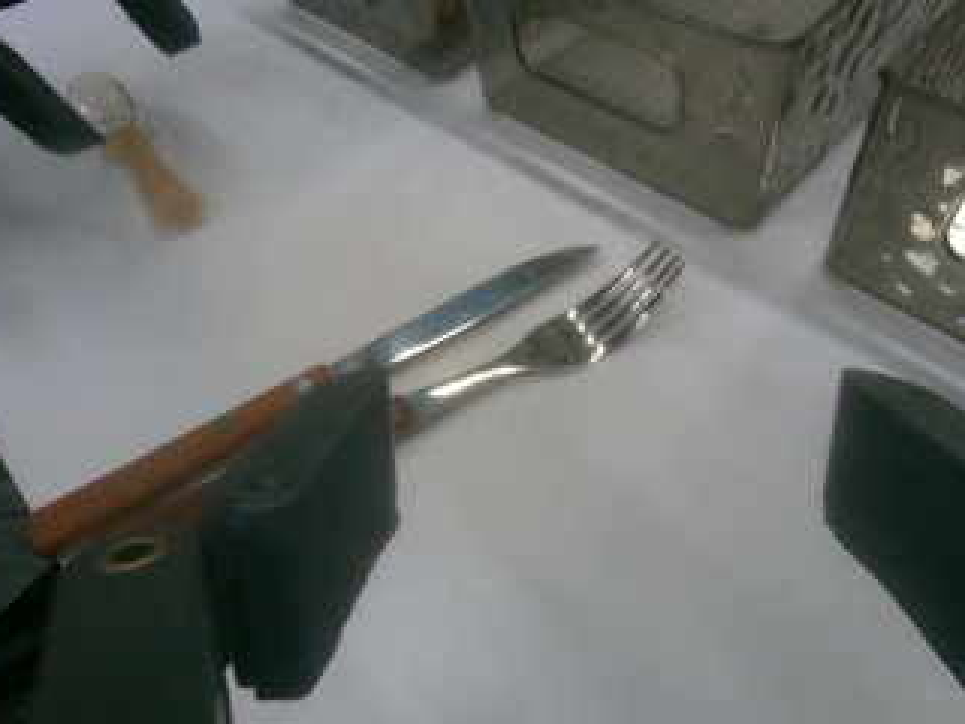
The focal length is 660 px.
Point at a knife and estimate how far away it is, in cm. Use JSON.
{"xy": [64, 520], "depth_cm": 19.6}
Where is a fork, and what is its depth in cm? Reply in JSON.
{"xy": [577, 339], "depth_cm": 23.0}
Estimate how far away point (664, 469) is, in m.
0.201
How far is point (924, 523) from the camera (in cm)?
8.2
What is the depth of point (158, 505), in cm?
20.2
